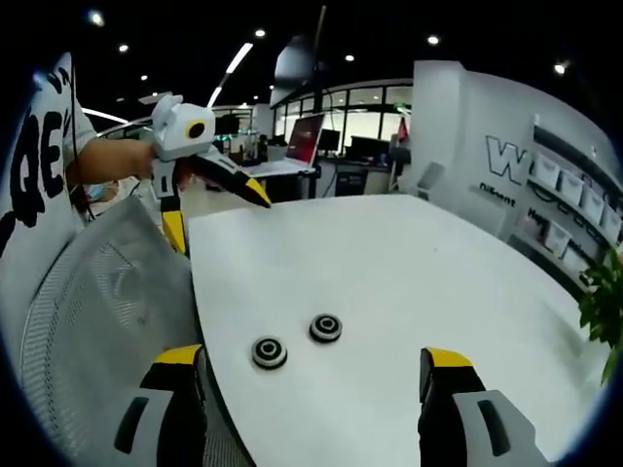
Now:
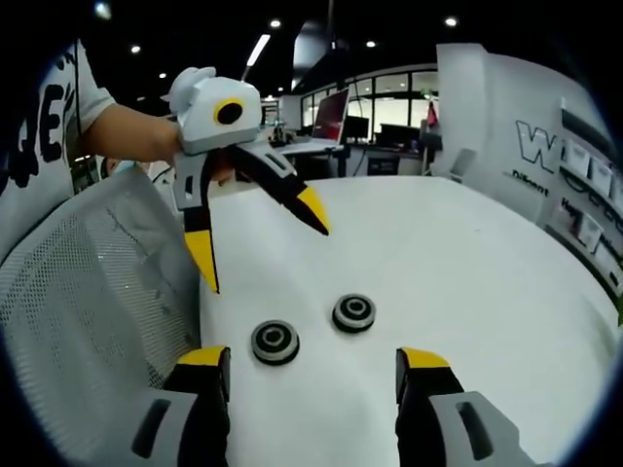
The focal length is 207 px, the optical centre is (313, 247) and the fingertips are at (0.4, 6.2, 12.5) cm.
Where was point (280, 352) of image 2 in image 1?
[273, 360]
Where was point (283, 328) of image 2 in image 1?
[275, 342]
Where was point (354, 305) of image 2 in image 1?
[326, 322]
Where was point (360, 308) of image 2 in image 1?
[330, 325]
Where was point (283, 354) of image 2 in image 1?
[276, 361]
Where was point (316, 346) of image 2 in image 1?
[299, 354]
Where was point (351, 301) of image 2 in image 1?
[324, 319]
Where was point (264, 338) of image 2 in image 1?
[261, 349]
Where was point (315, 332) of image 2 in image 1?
[297, 343]
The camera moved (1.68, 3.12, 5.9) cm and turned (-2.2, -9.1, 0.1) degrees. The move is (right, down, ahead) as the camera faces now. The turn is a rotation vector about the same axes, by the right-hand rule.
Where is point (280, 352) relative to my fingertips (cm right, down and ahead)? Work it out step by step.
In image 1: (273, 360)
Lens distortion: too large to triangulate
Depth: about 15.4 cm
Right of the camera: about -2.8 cm
Down from the camera: about 8.7 cm
Offset = (right, down, depth) - fingertips = (-2.8, 8.7, 15.4) - (0.4, 6.2, 12.5) = (-3.2, 2.5, 2.9) cm
Is that point where the fingertips would close? no
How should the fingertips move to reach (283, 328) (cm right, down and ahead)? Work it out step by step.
In image 1: (275, 342)
Lens distortion: too large to triangulate
Depth: about 17.5 cm
Right of the camera: about -2.7 cm
Down from the camera: about 7.3 cm
Offset = (right, down, depth) - fingertips = (-2.7, 7.3, 17.5) - (0.4, 6.2, 12.5) = (-3.1, 1.1, 5.0) cm
Is that point where the fingertips would close? no
